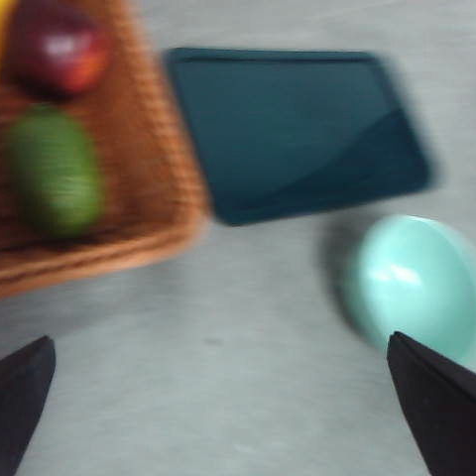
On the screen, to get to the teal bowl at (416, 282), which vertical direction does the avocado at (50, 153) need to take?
down
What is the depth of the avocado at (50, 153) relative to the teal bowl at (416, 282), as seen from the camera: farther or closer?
closer
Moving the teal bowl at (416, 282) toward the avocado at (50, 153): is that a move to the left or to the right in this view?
left
